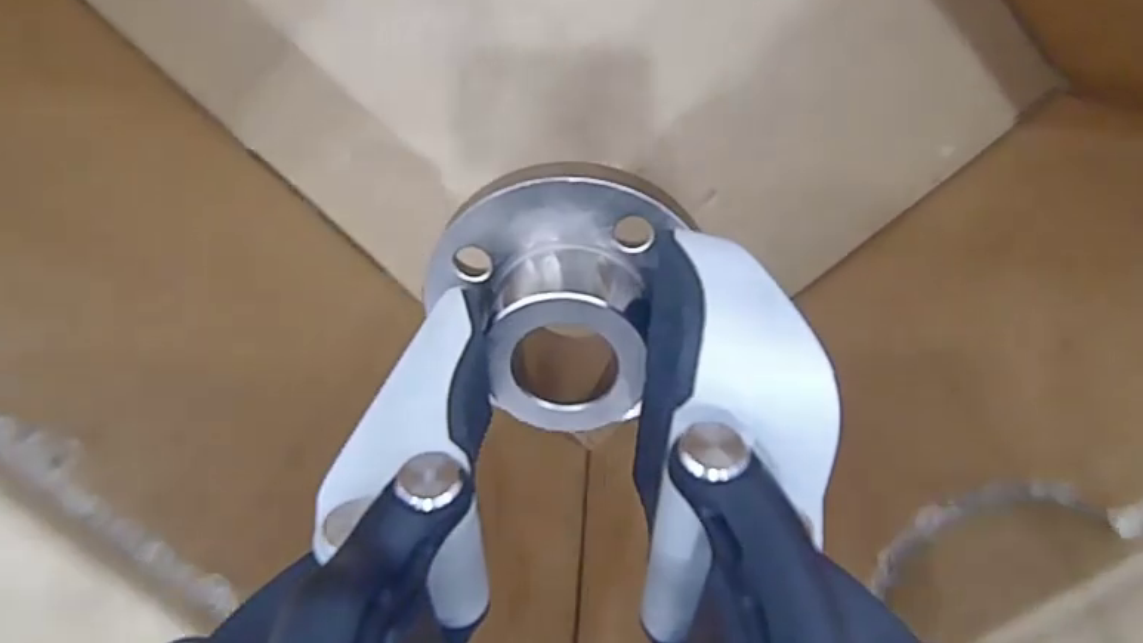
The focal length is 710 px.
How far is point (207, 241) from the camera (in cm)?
20.9
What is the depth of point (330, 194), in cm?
26.3
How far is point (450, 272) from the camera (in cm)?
13.0
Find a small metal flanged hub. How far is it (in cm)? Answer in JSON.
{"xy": [561, 243], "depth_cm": 13.0}
